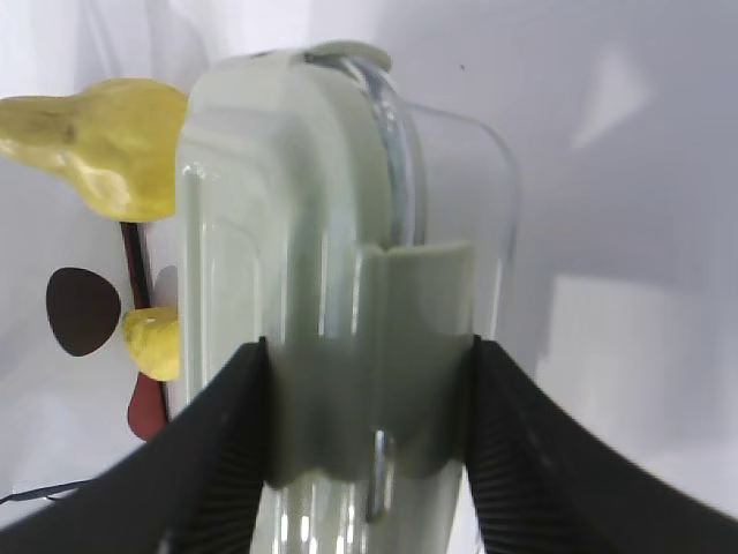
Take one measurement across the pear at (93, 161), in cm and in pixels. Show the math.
Actual size ≈ 5.8 cm
Edge pixels: (93, 85), (93, 209)
Size in pixels = 209 - 85 = 124 px
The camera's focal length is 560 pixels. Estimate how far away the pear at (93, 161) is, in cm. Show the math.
Depth = focal length * actual size / size in pixels = 560 * 5.8 / 124 = 26.2 cm
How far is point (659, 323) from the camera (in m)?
0.14
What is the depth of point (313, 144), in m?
0.10
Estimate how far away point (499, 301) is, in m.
0.17
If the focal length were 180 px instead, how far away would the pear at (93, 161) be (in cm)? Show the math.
Depth = focal length * actual size / size in pixels = 180 * 5.8 / 124 = 8.4 cm
